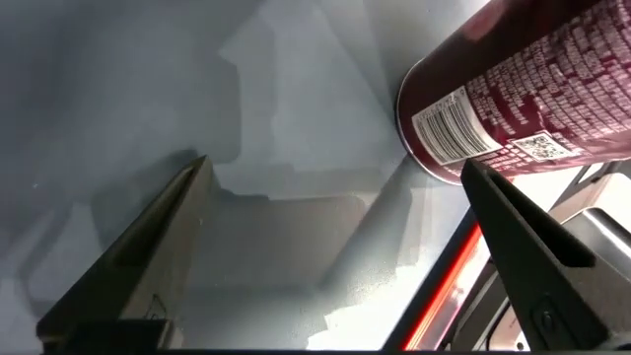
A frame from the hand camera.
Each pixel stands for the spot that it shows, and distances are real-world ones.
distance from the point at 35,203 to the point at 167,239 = 71 millimeters
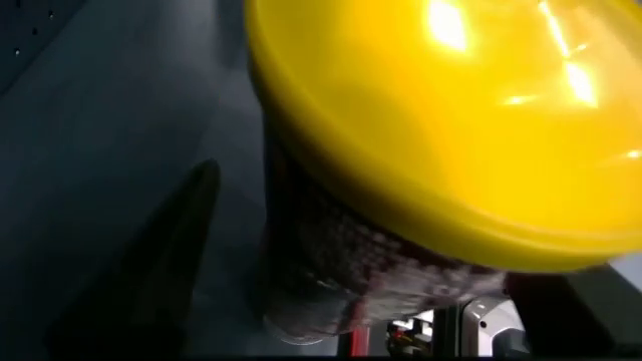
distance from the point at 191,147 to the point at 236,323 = 140 millimeters
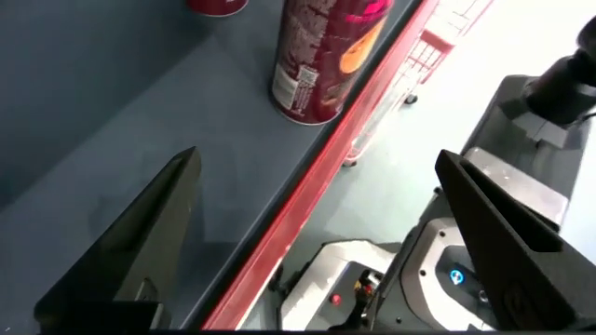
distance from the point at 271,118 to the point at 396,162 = 1251 millimeters
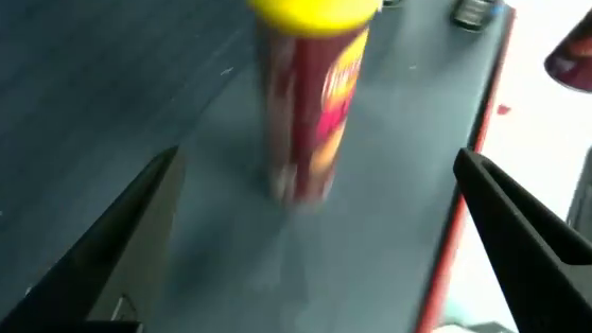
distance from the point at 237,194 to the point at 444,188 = 209 millimeters
